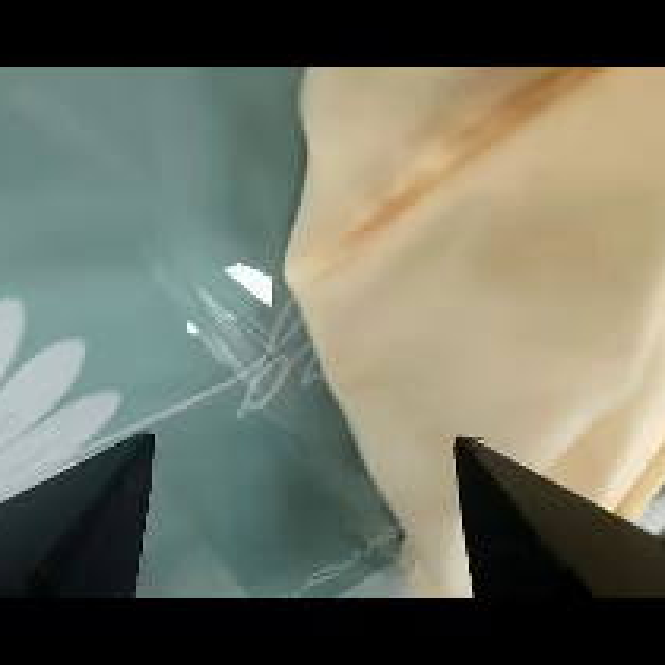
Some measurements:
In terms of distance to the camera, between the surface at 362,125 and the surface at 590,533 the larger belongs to the surface at 362,125.
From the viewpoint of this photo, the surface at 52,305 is 177 millimetres away.
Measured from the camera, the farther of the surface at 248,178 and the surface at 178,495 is the surface at 178,495.
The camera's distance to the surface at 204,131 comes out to 182 millimetres.
